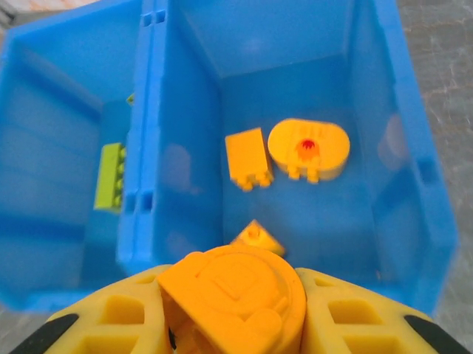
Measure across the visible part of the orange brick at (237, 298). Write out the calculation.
Actual size ≈ 3.5 cm
Edges: (162, 298), (306, 298)
Apparent size = 306 - 162 = 144 px
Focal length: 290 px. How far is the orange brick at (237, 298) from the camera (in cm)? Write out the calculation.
Distance from the camera = focal length * actual size / apparent size = 290 * 3.5 / 144 = 7.0 cm
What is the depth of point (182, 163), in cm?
20.0
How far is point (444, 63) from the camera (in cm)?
25.2
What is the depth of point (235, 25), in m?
0.243
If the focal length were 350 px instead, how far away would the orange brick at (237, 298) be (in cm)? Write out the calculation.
Distance from the camera = focal length * actual size / apparent size = 350 * 3.5 / 144 = 8.5 cm
